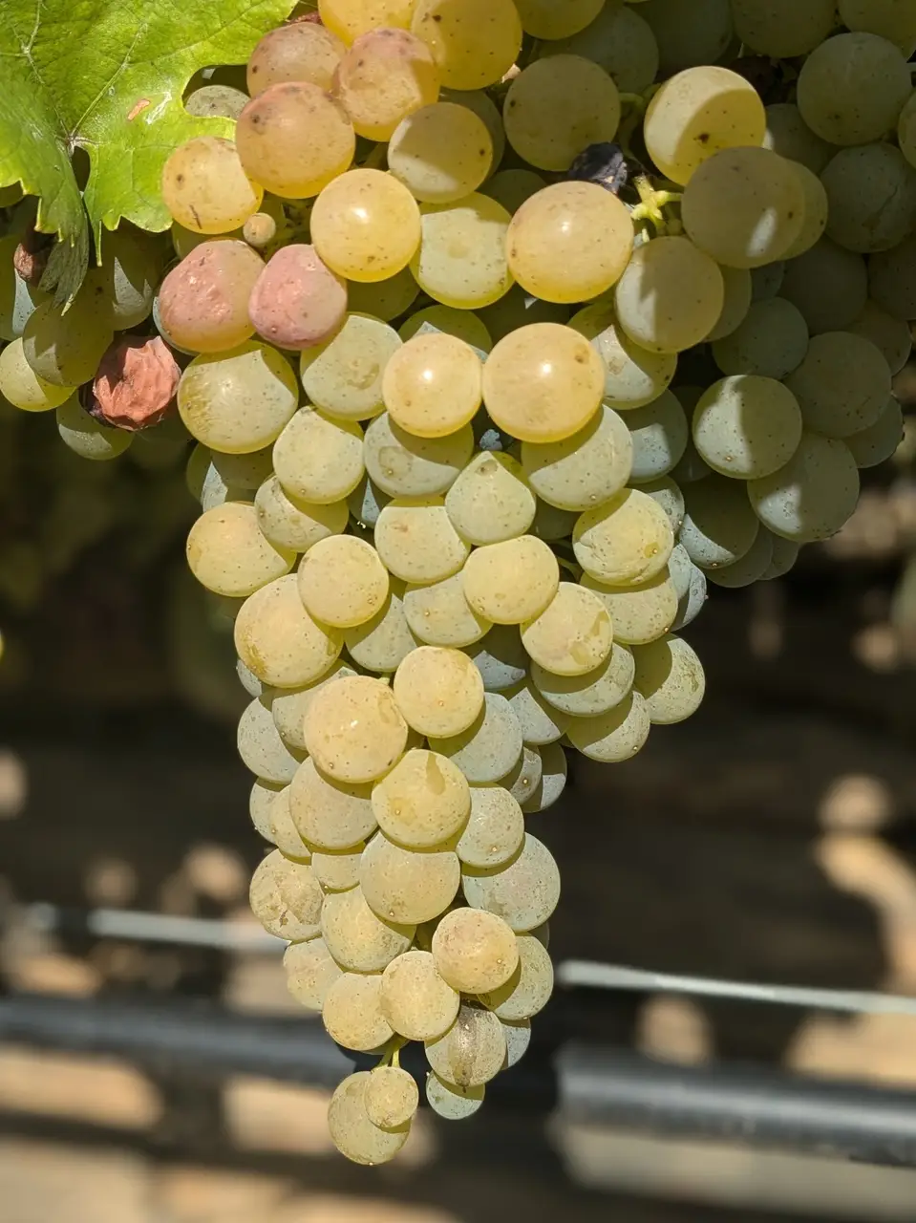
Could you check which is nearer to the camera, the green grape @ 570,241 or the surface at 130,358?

The green grape @ 570,241

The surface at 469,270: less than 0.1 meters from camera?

Nope

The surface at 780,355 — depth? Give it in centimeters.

About 23.6 centimeters

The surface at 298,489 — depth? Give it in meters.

About 0.236 meters

